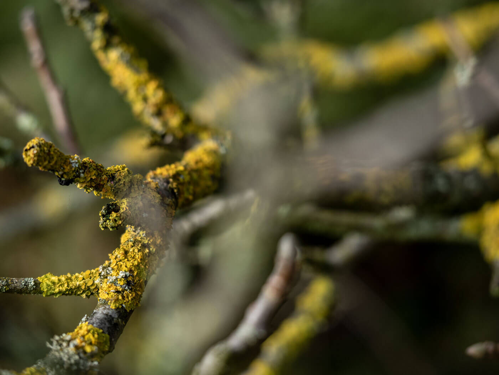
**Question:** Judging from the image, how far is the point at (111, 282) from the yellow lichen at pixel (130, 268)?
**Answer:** The distance from the point at (111, 282) to the yellow lichen at pixel (130, 268) is 0.2 inches.

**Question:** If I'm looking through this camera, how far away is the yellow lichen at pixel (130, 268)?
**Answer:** The camera sees the yellow lichen at pixel (130, 268) at a depth of 4.8 inches.

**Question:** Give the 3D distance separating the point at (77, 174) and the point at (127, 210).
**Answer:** The segment joining the point at (77, 174) and the point at (127, 210) has a length of 0.6 inches.

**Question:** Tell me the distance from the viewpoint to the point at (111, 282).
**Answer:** Along the camera's viewing axis, the point at (111, 282) is 4.7 inches out.

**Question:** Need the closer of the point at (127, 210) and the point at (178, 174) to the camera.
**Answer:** In the comparison between the point at (127, 210) and the point at (178, 174), the closer to the camera is the point at (127, 210).

